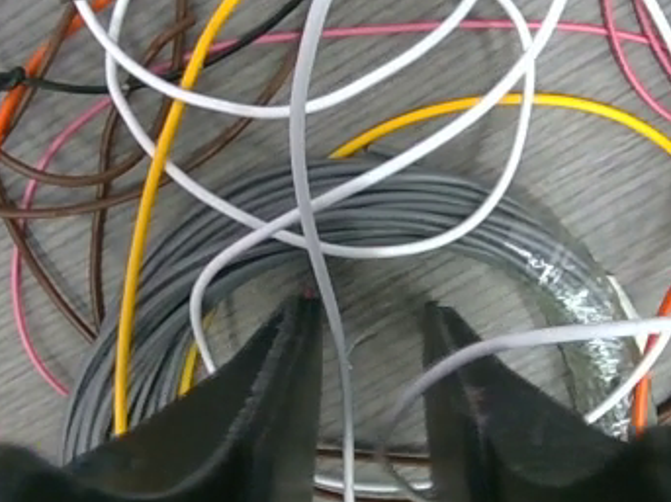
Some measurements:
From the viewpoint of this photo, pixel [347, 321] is 15.4 centimetres away.
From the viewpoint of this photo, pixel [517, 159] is 13.0 centimetres away.
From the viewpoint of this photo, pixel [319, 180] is 13.9 centimetres away.
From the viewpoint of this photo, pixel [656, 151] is 14.1 centimetres away.
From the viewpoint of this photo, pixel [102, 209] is 14.9 centimetres away.
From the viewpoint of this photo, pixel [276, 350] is 11.2 centimetres away.
